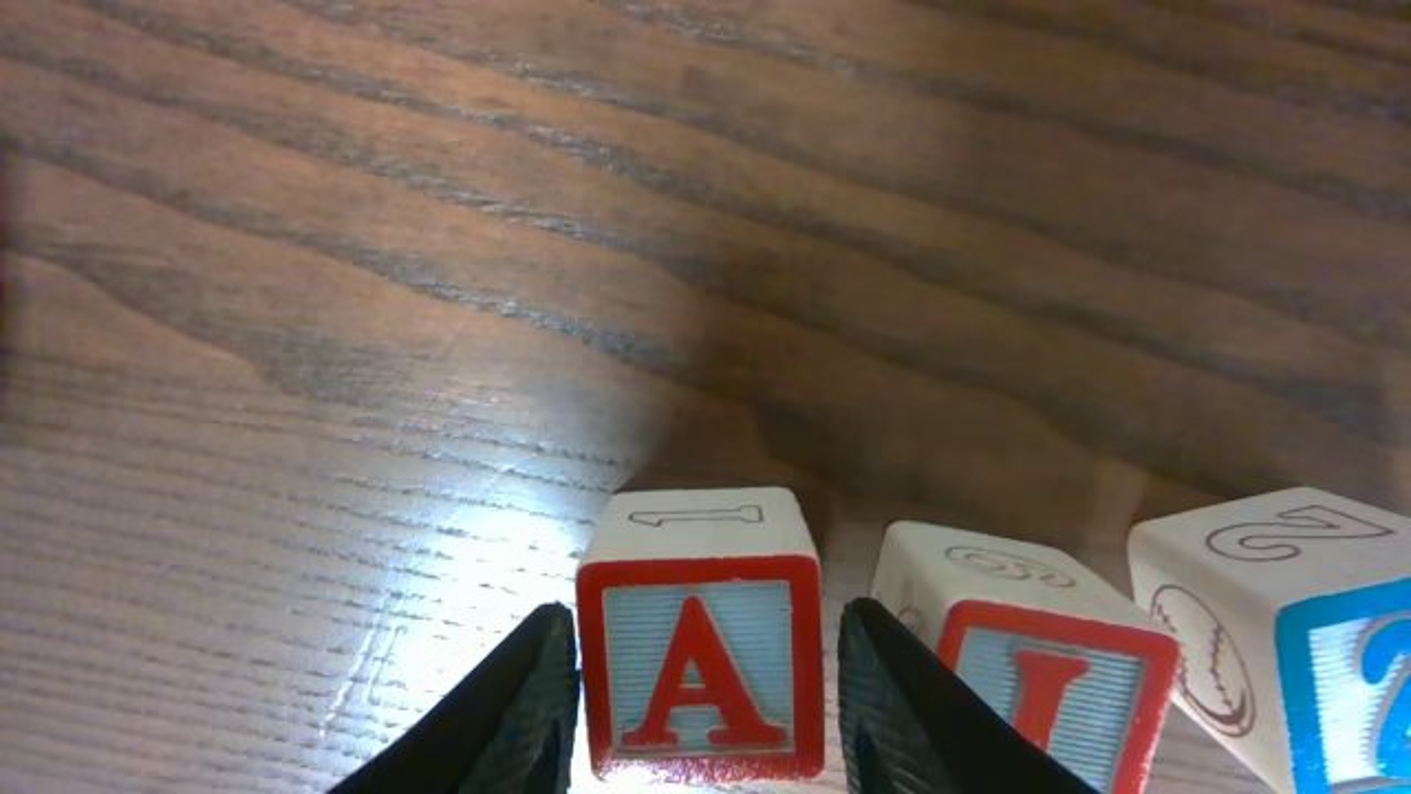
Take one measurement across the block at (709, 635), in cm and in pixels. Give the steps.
Physical size ≈ 2.9 cm
Opposite edges: (581, 639), (822, 632)
Apparent size = √((822 - 581)² + (639 - 632)²) = 241 px
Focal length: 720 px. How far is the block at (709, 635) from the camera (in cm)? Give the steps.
Depth = focal length × physical size / apparent size = 720 × 2.9 / 241 = 8.7 cm
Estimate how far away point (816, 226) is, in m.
0.109
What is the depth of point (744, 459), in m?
0.114
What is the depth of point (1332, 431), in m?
0.112
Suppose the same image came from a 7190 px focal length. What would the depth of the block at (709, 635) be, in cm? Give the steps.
Depth = focal length × physical size / apparent size = 7190 × 2.9 / 241 = 86.5 cm
